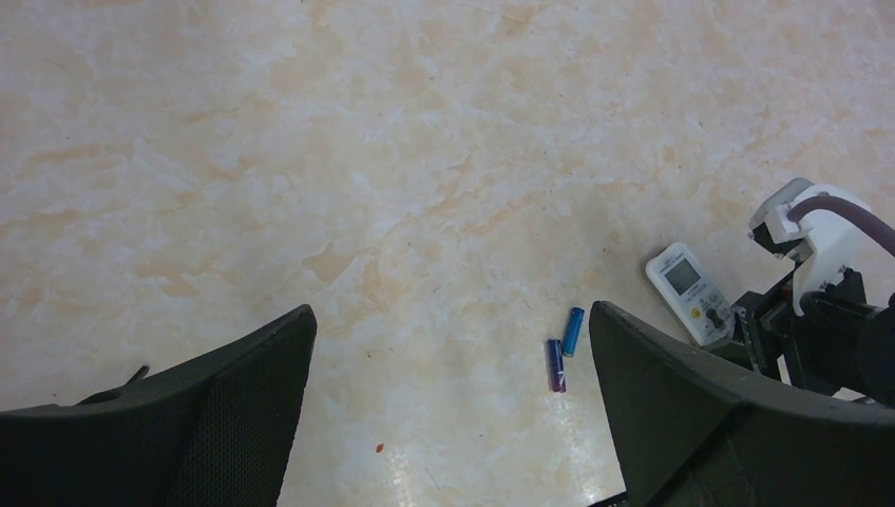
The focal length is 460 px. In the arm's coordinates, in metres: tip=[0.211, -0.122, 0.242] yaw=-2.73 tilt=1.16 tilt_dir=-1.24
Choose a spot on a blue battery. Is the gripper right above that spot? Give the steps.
Blue battery: pixel (573, 327)
Going straight down, the gripper lands at: (404, 355)
Error right in the picture ≈ 0.143 m
Error up in the picture ≈ 0.025 m
Picture right, in the arm's axes = (cos(yaw), sin(yaw)) = (cos(-2.73), sin(-2.73)) = (-0.916, -0.400)
Picture up, in the arm's axes = (-sin(yaw), cos(yaw)) = (0.400, -0.916)
Move = error right · picture right + error up · picture up = 0.143 · (-0.916, -0.400) + 0.025 · (0.400, -0.916) = (-0.121, -0.080) m
Target = tip + move = (0.211, -0.122) + (-0.121, -0.080) = (0.090, -0.202) m
Distance to move = √((-0.121)² + (-0.080)²) = 0.145 m
Lined up (within 0.02 m)? 0.145 ≥ 0.02, so no
